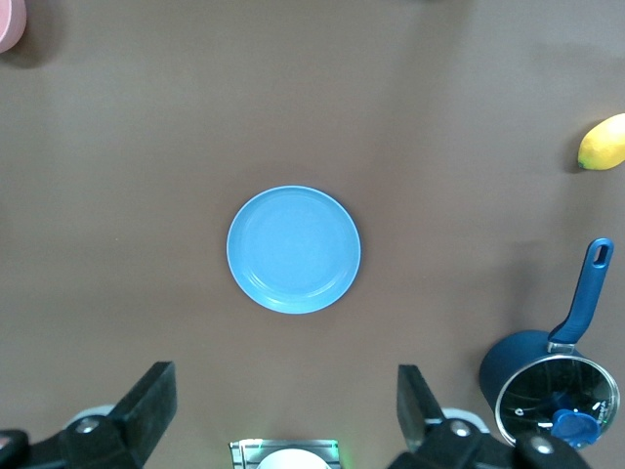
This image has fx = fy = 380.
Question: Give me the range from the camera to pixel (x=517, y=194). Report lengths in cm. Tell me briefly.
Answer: 54.6 cm from the camera.

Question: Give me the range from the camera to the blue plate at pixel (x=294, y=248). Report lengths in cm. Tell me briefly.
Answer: 57.7 cm from the camera.

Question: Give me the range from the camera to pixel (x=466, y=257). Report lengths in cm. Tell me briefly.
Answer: 57.4 cm from the camera.

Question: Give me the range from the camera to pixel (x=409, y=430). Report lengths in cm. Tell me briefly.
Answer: 12.7 cm from the camera.

